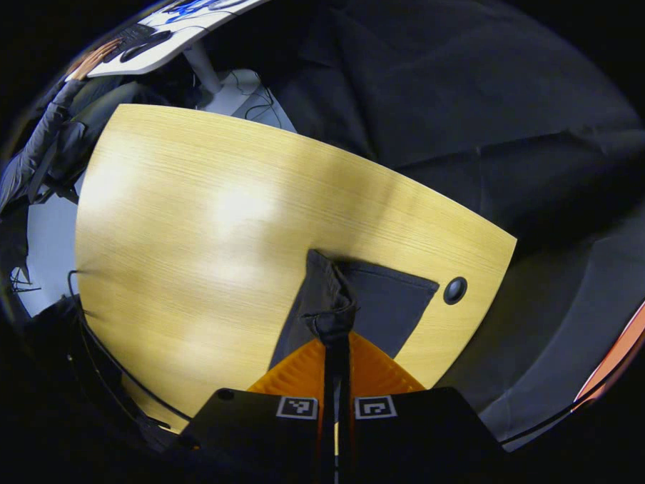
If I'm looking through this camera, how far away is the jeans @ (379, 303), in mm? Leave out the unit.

252

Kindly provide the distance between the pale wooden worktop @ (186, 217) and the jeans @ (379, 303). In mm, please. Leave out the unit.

232

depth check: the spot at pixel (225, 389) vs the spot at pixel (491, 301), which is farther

spot at pixel (491, 301)

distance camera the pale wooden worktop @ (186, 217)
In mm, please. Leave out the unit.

189

